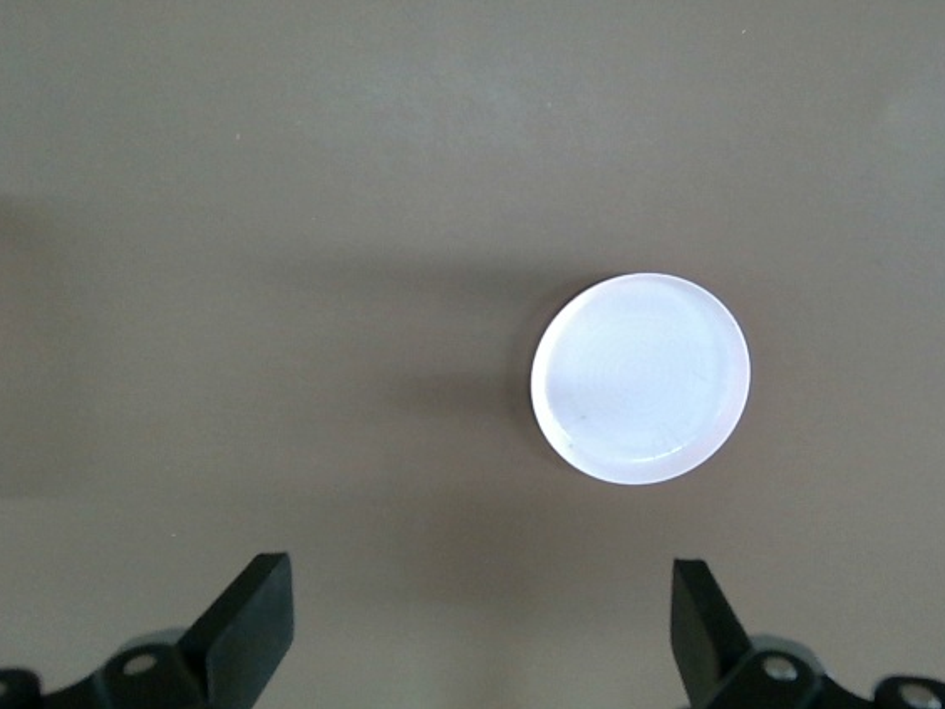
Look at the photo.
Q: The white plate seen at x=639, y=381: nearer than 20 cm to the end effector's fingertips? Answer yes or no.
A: No
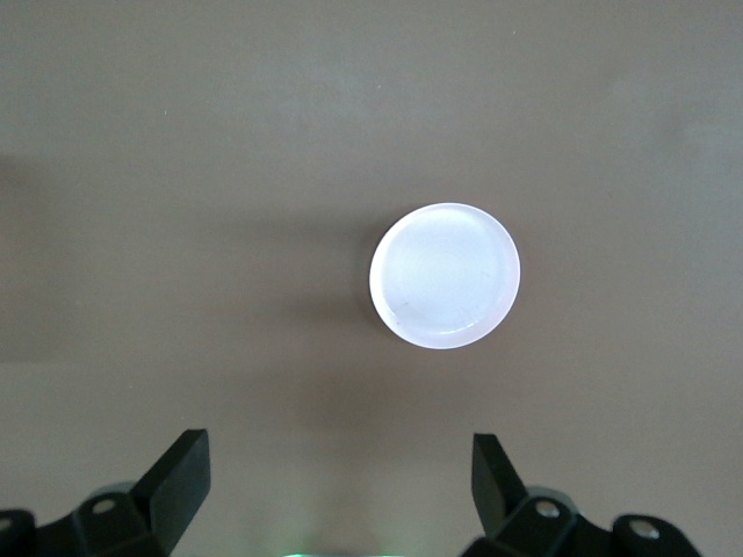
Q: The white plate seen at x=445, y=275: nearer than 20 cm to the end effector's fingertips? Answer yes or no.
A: No
